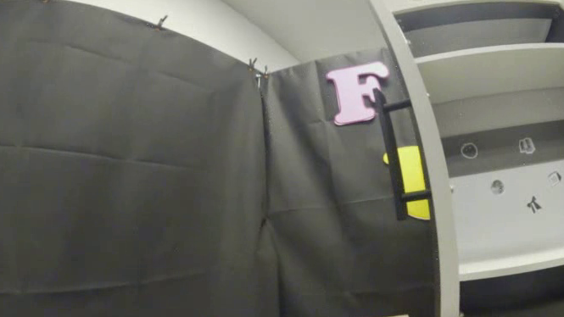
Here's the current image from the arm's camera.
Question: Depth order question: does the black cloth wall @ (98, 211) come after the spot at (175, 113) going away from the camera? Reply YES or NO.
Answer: NO

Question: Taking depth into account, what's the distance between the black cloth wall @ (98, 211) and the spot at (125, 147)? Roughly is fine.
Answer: ~10 inches

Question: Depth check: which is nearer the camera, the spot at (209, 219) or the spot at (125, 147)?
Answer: The spot at (125, 147)

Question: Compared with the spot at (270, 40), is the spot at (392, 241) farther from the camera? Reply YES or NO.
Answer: NO

